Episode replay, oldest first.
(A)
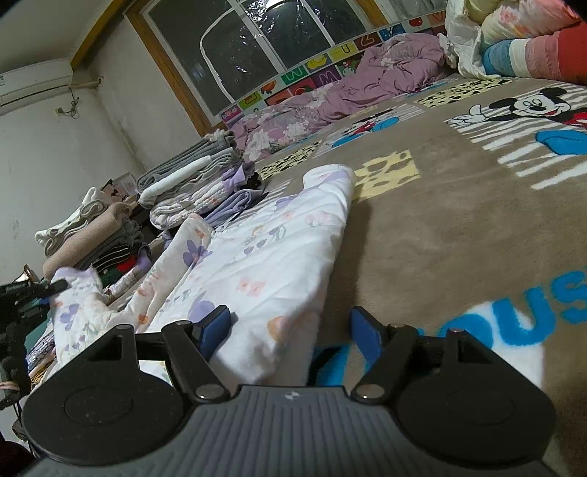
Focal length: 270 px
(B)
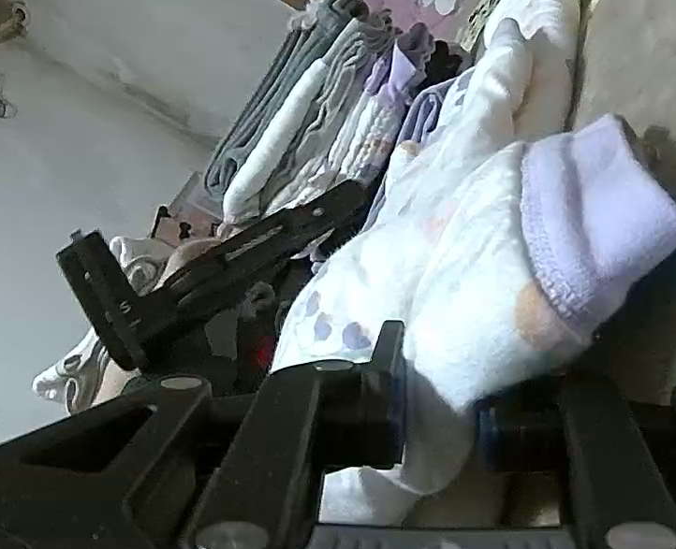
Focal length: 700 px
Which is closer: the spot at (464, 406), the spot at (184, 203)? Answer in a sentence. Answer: I'd say the spot at (464, 406).
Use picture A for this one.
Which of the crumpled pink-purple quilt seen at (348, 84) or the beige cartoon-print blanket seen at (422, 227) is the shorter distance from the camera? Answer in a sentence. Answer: The closer one is the beige cartoon-print blanket.
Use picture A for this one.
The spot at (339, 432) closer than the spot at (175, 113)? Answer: Yes
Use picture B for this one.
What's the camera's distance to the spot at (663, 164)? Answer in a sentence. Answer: The camera is 5.9 inches from the spot at (663, 164).
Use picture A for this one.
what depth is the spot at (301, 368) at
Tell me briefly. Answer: Roughly 4.4 inches from the viewpoint.
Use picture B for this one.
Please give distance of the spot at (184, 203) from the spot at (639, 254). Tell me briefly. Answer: Around 92.4 inches, point to point.
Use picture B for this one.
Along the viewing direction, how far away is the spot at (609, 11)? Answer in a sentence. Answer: The spot at (609, 11) sits about 10.0 inches away.
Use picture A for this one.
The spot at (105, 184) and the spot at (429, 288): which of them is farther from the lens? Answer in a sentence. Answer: It's the spot at (105, 184).
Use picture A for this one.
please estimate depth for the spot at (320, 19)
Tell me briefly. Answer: 49.1 inches, roughly.
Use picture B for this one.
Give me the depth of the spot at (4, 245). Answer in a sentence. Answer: It's roughly 83.8 inches from the lens.
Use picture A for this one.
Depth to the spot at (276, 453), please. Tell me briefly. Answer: About 1.5 inches from the camera.
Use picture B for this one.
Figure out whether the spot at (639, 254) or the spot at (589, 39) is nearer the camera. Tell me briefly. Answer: Closer: the spot at (639, 254)
